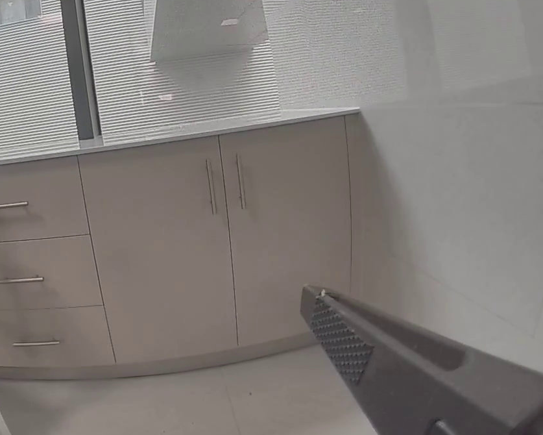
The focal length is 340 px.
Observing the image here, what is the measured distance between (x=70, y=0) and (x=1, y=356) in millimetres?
1342

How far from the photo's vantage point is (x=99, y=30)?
104.1 cm

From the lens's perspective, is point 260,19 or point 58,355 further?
point 260,19

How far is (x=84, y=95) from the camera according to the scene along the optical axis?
1058mm

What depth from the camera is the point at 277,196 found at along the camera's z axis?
3.180 ft

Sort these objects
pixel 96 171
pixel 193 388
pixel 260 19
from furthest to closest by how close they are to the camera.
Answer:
pixel 260 19 → pixel 193 388 → pixel 96 171

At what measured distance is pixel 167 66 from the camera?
1.178 meters

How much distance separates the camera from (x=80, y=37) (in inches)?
38.98

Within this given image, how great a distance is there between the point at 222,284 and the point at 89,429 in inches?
22.91

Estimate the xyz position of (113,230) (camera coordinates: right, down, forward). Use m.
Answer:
(-0.407, 0.049, 0.837)

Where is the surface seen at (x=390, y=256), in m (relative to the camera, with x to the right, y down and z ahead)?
(0.336, 0.113, 1.006)

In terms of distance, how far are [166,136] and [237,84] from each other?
598 mm

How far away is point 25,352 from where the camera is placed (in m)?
0.865

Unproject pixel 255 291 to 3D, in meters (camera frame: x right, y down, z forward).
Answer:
(-0.041, 0.219, 1.041)

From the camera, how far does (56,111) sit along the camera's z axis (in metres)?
1.100

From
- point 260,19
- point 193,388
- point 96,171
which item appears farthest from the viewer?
point 260,19

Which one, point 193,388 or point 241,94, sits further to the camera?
point 241,94

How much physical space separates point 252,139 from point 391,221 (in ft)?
1.445

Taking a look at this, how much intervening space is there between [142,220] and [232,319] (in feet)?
1.373

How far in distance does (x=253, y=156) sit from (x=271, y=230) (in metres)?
0.217

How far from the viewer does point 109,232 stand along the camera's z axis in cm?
83.4

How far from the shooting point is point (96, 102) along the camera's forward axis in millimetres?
1117

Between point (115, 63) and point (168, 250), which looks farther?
point (115, 63)
